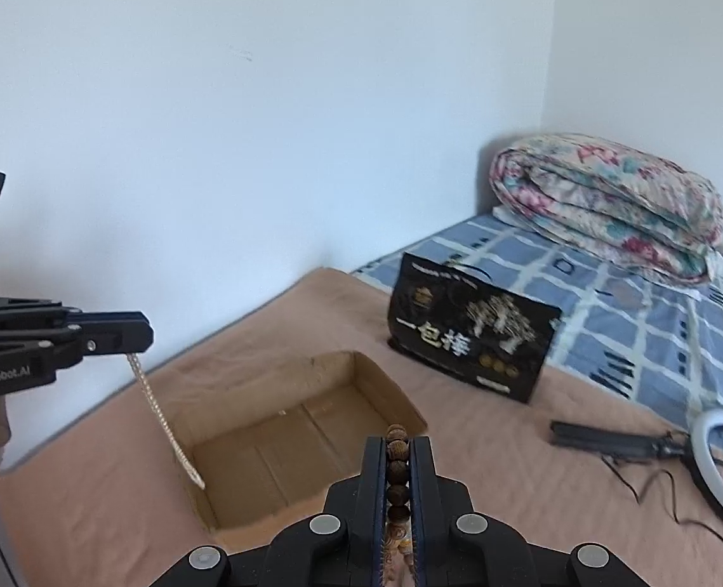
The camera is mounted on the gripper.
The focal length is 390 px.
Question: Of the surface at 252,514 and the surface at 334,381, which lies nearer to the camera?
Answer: The surface at 252,514.

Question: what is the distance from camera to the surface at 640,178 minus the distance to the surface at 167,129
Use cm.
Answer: 34.7 centimeters.

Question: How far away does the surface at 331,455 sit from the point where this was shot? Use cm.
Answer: 42.2 centimeters.

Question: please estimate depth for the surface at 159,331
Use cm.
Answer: 55.7 centimeters.

